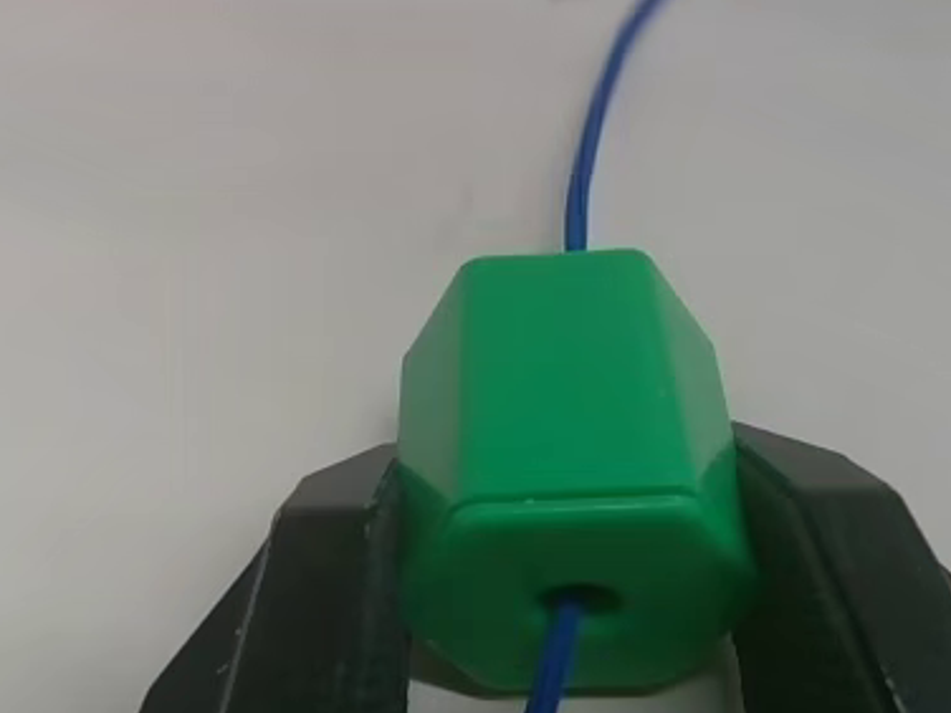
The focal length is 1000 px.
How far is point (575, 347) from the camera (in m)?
0.087
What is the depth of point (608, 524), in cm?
7.5
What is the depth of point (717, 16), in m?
0.150
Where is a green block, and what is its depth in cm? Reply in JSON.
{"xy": [565, 426], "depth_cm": 8.0}
